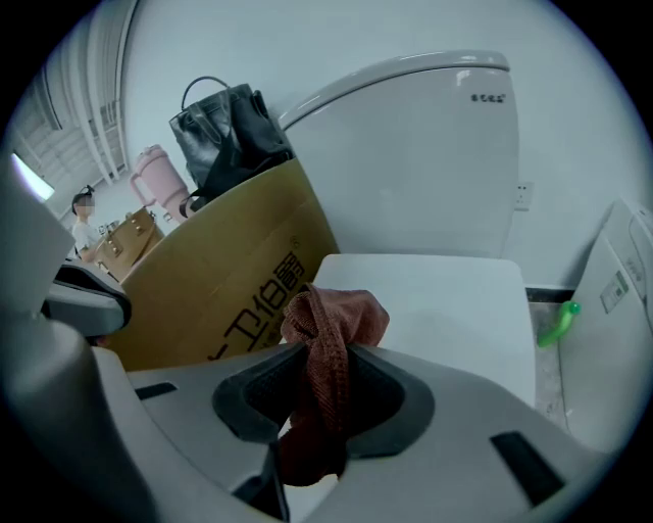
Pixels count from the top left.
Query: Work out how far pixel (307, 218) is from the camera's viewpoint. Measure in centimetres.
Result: 42.7 centimetres
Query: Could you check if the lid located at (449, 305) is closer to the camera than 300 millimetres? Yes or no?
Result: Yes
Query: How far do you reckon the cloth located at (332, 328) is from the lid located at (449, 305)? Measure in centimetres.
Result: 17.1 centimetres
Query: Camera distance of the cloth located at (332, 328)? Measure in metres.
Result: 0.097 metres
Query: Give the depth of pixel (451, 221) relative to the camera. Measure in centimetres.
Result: 19.6 centimetres
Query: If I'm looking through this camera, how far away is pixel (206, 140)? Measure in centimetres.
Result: 24.2 centimetres
